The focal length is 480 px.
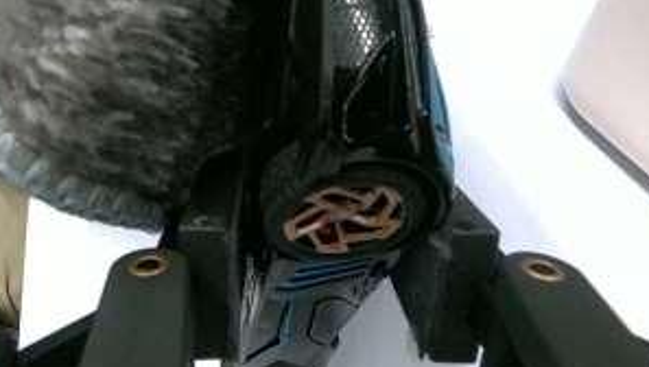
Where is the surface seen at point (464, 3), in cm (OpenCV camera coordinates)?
(8.9, -11.6, 31.1)

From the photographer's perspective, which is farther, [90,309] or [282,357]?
[90,309]

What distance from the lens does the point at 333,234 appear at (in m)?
0.08

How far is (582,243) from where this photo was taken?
211 mm

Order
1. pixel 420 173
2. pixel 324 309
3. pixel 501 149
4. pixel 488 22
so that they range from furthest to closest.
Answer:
1. pixel 488 22
2. pixel 501 149
3. pixel 324 309
4. pixel 420 173

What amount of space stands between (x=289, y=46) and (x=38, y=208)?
18.6 centimetres

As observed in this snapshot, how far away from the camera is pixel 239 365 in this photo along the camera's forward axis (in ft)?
0.36

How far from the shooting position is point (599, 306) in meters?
0.07

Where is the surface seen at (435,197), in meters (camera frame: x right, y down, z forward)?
(0.016, 0.002, 0.073)

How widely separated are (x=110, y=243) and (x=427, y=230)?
16.0 cm

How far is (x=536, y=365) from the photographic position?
0.06 meters

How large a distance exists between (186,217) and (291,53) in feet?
0.10

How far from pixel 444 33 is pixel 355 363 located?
0.20 metres

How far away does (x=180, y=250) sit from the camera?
70 millimetres

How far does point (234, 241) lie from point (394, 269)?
37mm

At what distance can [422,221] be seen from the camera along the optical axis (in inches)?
3.04

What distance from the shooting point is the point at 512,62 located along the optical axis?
278mm

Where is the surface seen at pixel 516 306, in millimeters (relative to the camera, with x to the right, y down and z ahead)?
(25, 16, 68)

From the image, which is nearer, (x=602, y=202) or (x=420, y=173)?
(x=420, y=173)

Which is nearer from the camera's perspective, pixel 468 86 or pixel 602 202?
pixel 602 202

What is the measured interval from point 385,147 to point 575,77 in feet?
0.70

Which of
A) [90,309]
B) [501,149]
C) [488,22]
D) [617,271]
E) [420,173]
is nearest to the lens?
[420,173]

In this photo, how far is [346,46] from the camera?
2.77 inches
